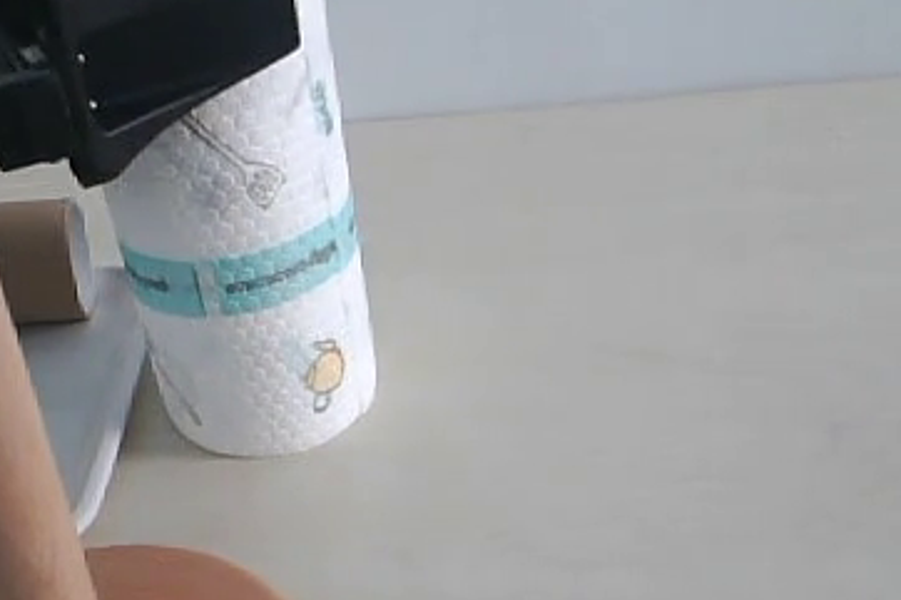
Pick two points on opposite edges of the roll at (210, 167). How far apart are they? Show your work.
True span: about 7.8 cm
Edges: (106, 196), (342, 132)
Span in the image = sqrt((342 - 106)^2 + (196 - 132)^2) = 245 px
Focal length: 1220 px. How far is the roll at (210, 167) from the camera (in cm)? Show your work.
Depth = focal length * true span / span in the image = 1220 * 7.8 / 245 = 38.8 cm
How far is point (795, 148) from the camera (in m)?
0.581
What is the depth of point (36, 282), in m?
0.495
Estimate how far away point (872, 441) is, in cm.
40.2
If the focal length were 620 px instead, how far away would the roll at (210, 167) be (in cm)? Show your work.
Depth = focal length * true span / span in the image = 620 * 7.8 / 245 = 19.7 cm
